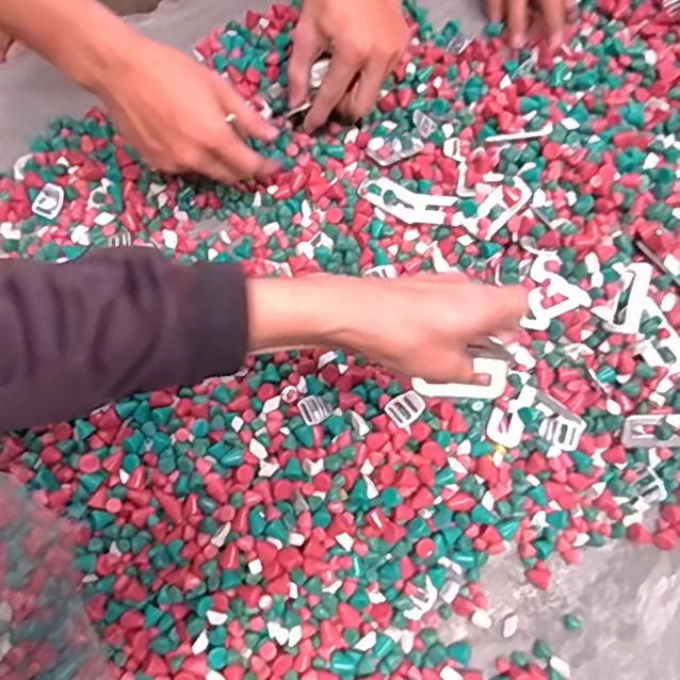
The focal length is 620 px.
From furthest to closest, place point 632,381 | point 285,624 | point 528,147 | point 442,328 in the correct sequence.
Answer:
point 528,147
point 632,381
point 285,624
point 442,328

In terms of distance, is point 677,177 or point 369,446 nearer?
point 369,446

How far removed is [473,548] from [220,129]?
35.9cm

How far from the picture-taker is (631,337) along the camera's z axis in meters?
0.471

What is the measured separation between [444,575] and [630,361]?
21.5cm

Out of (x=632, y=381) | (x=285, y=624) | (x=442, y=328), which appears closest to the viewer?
(x=442, y=328)

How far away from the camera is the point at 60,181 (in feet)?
1.716

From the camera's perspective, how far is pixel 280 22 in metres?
0.576

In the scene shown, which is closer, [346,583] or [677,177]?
[346,583]

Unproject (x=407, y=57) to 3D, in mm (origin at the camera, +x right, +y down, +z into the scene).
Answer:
(61, -256, 557)

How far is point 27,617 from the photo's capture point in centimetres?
43.5

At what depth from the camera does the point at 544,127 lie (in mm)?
527

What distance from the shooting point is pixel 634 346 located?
472 millimetres

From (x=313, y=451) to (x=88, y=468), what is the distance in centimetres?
16.7

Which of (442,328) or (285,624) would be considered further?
(285,624)

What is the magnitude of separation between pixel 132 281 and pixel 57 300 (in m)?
0.033

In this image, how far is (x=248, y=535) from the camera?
43.1 centimetres

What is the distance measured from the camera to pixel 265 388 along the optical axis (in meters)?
0.480

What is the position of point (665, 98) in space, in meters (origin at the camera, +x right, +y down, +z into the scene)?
(0.290, -0.215, 0.548)

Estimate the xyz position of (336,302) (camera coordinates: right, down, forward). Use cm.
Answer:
(-0.2, -1.9, 31.2)

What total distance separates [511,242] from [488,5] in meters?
0.236

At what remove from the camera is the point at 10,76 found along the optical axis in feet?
1.793

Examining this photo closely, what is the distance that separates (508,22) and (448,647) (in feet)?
1.755
